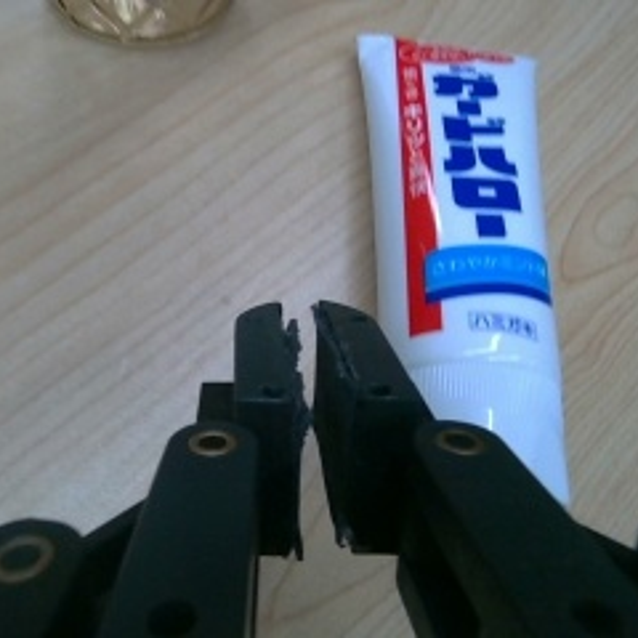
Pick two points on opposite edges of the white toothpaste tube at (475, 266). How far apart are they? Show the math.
True size ≈ 3.9 cm
Opposite edges: (377, 275), (547, 261)
Size in the image = sqrt((547 - 377)^2 + (275 - 261)^2) = 171 px
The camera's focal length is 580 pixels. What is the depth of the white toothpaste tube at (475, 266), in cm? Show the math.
Depth = focal length * true size / size in the image = 580 * 3.9 / 171 = 13.2 cm
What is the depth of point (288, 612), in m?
0.133
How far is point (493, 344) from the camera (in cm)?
12.1
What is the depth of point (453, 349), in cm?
12.2
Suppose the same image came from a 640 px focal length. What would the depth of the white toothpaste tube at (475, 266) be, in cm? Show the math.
Depth = focal length * true size / size in the image = 640 * 3.9 / 171 = 14.6 cm
